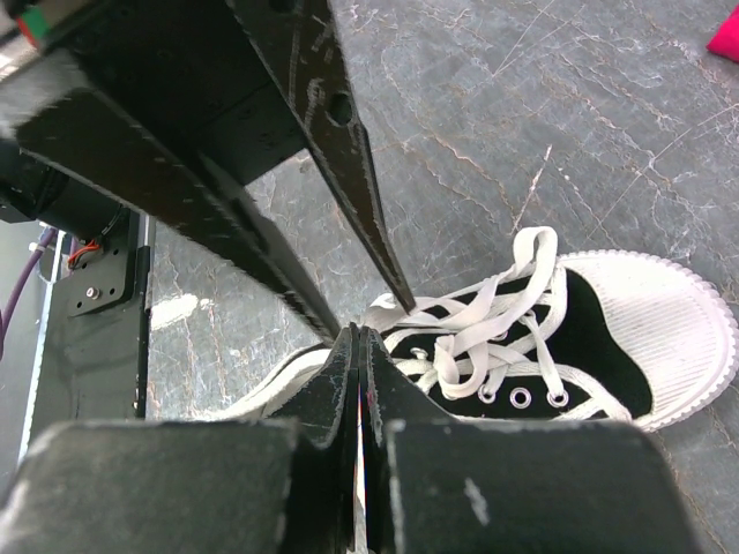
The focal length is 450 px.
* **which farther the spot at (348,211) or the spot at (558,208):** spot at (558,208)
